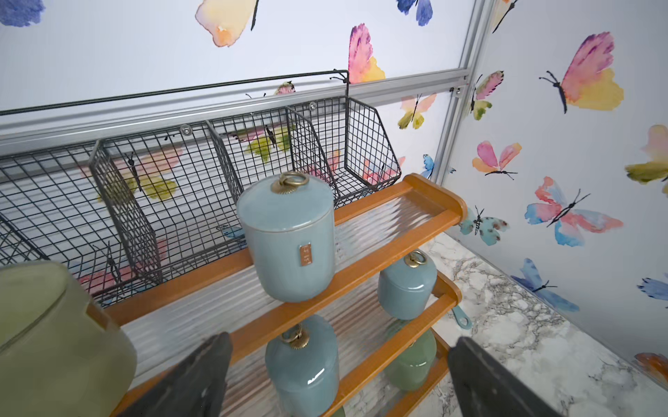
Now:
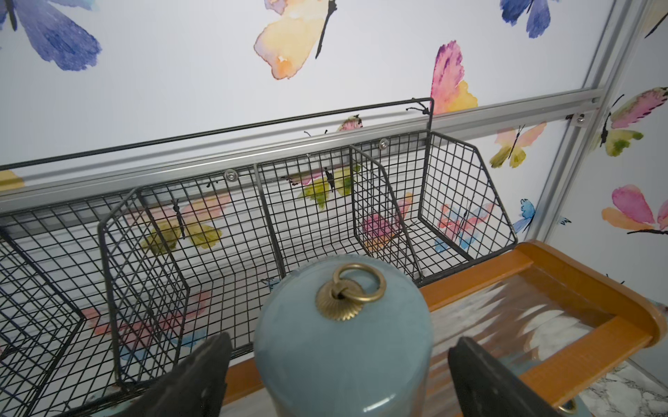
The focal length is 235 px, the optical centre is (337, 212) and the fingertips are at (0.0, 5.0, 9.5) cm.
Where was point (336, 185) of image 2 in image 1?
[277, 140]
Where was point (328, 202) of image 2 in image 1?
[271, 154]
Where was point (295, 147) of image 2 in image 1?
[240, 107]
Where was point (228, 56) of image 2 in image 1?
[171, 22]
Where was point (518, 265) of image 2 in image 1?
[403, 189]
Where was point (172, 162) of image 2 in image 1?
[129, 117]
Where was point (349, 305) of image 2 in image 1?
[290, 188]
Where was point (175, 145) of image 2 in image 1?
[130, 102]
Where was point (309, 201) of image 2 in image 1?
[255, 153]
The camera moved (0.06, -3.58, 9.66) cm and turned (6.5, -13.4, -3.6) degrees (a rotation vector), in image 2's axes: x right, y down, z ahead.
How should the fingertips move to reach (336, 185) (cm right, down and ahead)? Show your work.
In image 1: (277, 140)
Lens distortion: small, but non-square pixels can throw off triangulation
Depth by eye ≈ 33.2 cm
Right of the camera ≈ -0.1 cm
Down from the camera ≈ -3.5 cm
Offset = (right, down, depth) - fingertips = (-0.1, -3.5, 33.2) - (0.0, 5.0, 9.5) = (-0.1, -8.5, 23.7) cm
If I closed now, would that point be between the fingertips? no
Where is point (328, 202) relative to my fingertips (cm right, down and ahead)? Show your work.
In image 1: (271, 154)
Lens distortion: small, but non-square pixels can throw off triangulation
Depth by eye ≈ 34.3 cm
Right of the camera ≈ -1.3 cm
Down from the camera ≈ -1.3 cm
Offset = (right, down, depth) - fingertips = (-1.3, -1.3, 34.3) - (0.0, 5.0, 9.5) = (-1.3, -6.3, 24.8) cm
If I closed now, would that point be between the fingertips? no
